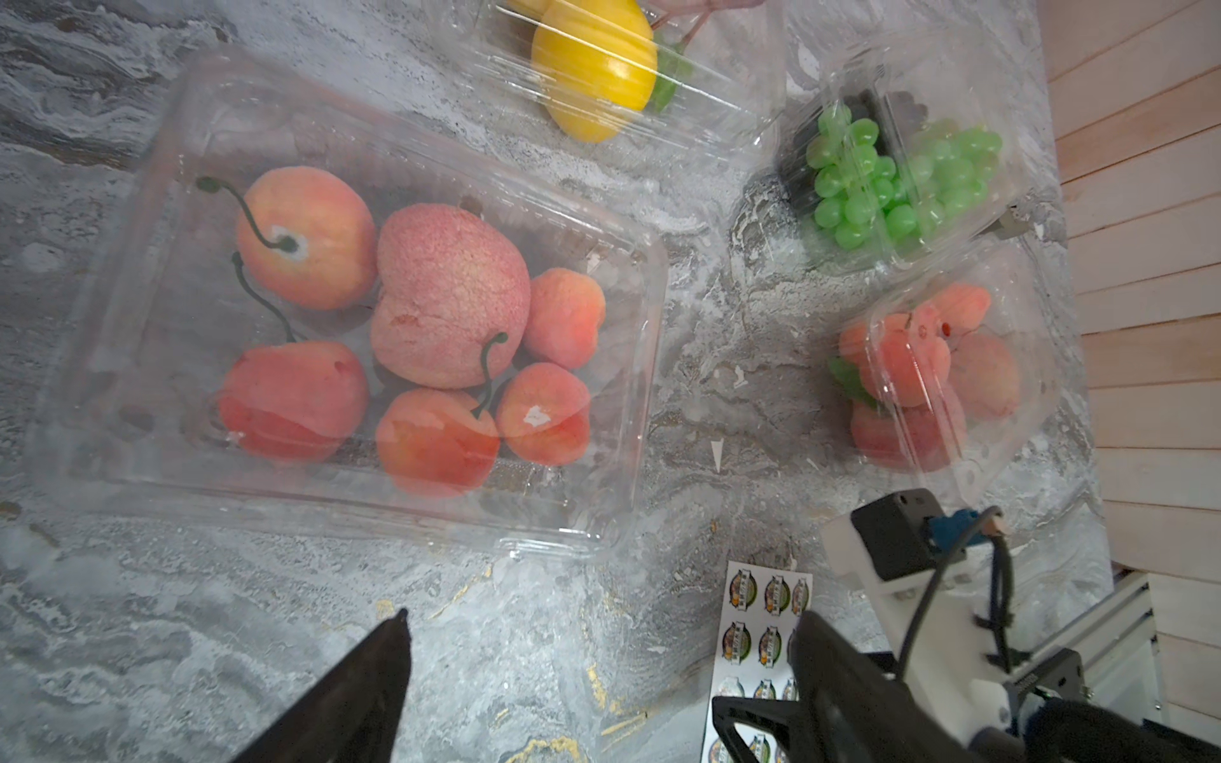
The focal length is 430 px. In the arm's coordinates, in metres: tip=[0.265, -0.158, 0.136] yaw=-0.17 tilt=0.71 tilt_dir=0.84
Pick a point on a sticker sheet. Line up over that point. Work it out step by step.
Sticker sheet: pixel (765, 597)
Going straight down, the gripper lands at: (493, 530)
Error right in the image ≈ 0.171 m
Error up in the image ≈ -0.053 m
Image right, in the arm's axes = (cos(yaw), sin(yaw)) = (cos(-0.17), sin(-0.17)) = (0.986, -0.169)
Image up, in the arm's axes = (-sin(yaw), cos(yaw)) = (0.169, 0.986)
Move = error right × image right + error up × image up = 0.171 × (0.986, -0.169) + (-0.053) × (0.169, 0.986) = (0.160, -0.081) m
Goal = tip + move = (0.265, -0.158) + (0.160, -0.081) = (0.425, -0.239) m
Distance to move = √(0.160² + (-0.081)²) = 0.179 m
Lined up already (within 0.02 m)? 0.179 ≥ 0.02, so no
